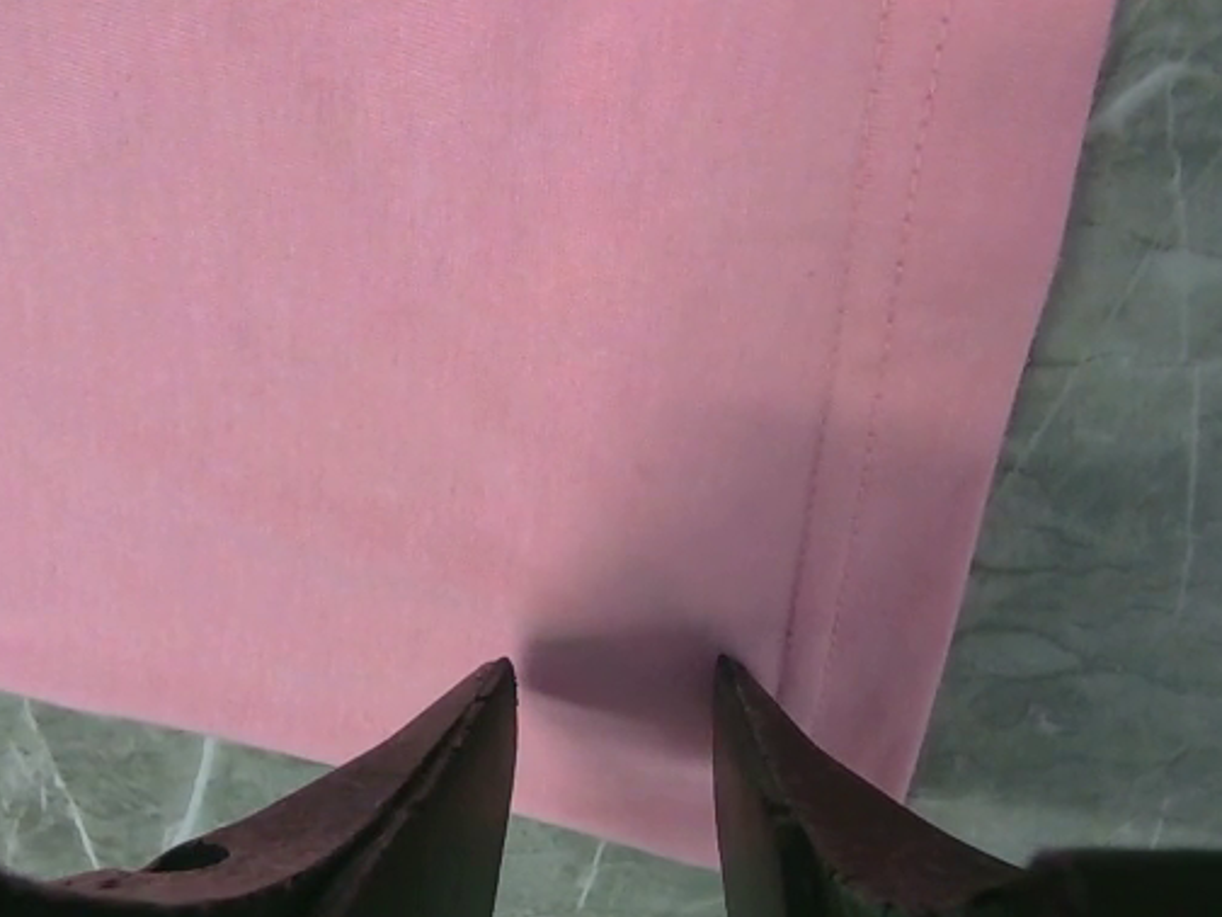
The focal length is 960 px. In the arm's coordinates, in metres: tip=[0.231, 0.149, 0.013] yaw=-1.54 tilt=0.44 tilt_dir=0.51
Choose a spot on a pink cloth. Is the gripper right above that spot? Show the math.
Pink cloth: pixel (326, 350)
Where the gripper would land: (618, 670)
Gap right in the picture ≈ -0.042 m
Gap up in the picture ≈ 0.050 m
Picture right, in the arm's axes = (cos(yaw), sin(yaw)) = (cos(-1.54), sin(-1.54)) = (0.031, -1.000)
Picture up, in the arm's axes = (-sin(yaw), cos(yaw)) = (1.000, 0.031)
Move = gap right × picture right + gap up × picture up = -0.042 × (0.031, -1.000) + 0.050 × (1.000, 0.031) = (0.049, 0.044) m
New position = tip + move = (0.231, 0.149) + (0.049, 0.044) = (0.280, 0.193) m
Distance to move = √(0.049² + 0.044²) = 0.066 m
Lined up (within 0.02 m)? 0.066 ≥ 0.02, so no
